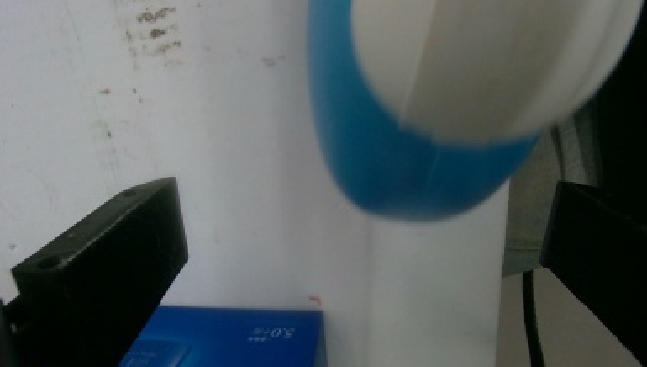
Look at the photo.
Of the point at 269,271 and the point at 39,278, which sits deeper in the scene? Answer in a sentence. Comparing the point at 39,278 and the point at 269,271, the more distant object is the point at 269,271.
which is deeper the point at 66,63 or the point at 101,290
Answer in a sentence. Given the point at 66,63 and the point at 101,290, the farther one from the lens is the point at 66,63.
Depth reading at the blue box at 224,349? Answer in a sentence. The distance from the camera to the blue box at 224,349 is 270 mm.
Is the point at 306,86 nearer to the point the photo was taken from than the point at 451,334? Write 1 for yes and 0 for no. 1
What's the range from the camera to the point at 350,212? Answer in a sentence. In camera coordinates, the point at 350,212 has a depth of 276 mm.
What's the distance between the point at 39,278 and the blue box at 224,349? Answer in a sentence. Measured point to point, the point at 39,278 and the blue box at 224,349 are 239 mm apart.
what's the real distance the point at 101,290 to the point at 66,63
Answer in a sentence. A straight line from the point at 101,290 to the point at 66,63 would be 270 mm long.
